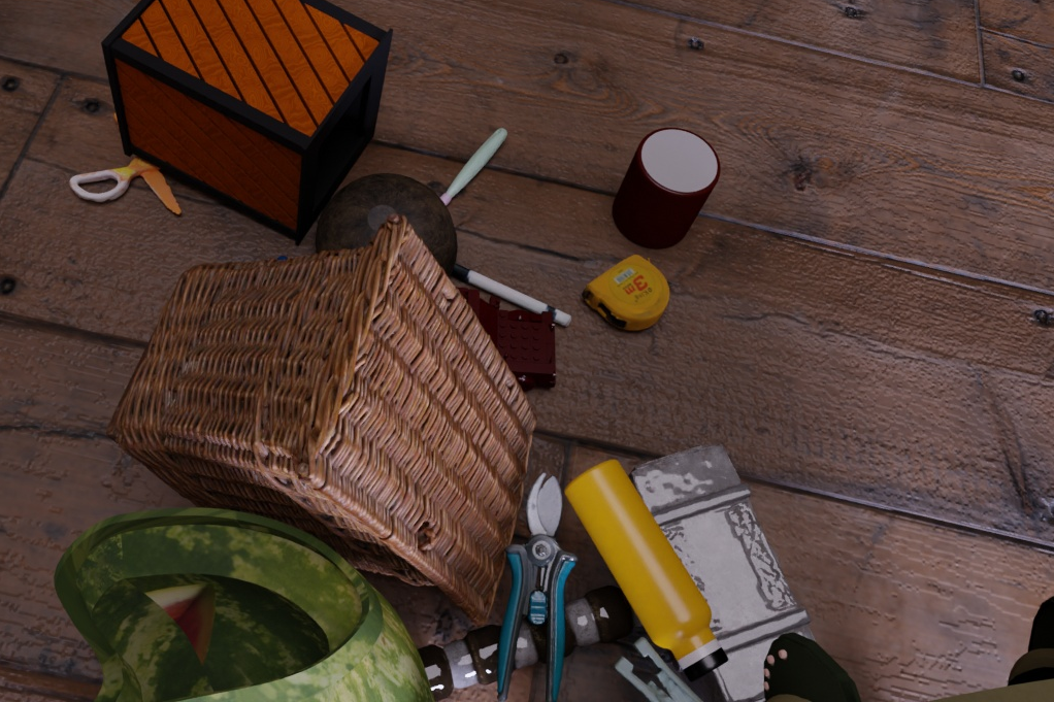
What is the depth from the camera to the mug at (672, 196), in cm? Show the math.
Edges: (692, 131), (641, 246)
Real size parallel to the image plane ≈ 11.2 cm
Apparent size = √((692 − 641)² + (246 − 131)²) = 126 px
Focal length ≈ 950 px
Depth = focal length × real size ÷ apparent size = 950 × 11.2 ÷ 126 = 84.4 cm
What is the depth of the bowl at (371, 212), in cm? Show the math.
Edges: (317, 221), (457, 243)
Real size parallel to the image plane ≈ 11.8 cm
Apparent size = √((457 − 317)² + (243 − 221)²) = 142 px
Depth = focal length × real size ÷ apparent size = 950 × 11.8 ÷ 142 = 78.9 cm
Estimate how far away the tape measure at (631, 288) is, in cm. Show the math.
Edges: (602, 272), (658, 320)
Real size parallel to the image plane ≈ 6.3 cm
Apparent size = √((658 − 602)² + (320 − 272)²) = 74 px
Depth = focal length × real size ÷ apparent size = 950 × 6.3 ÷ 74 = 80.9 cm
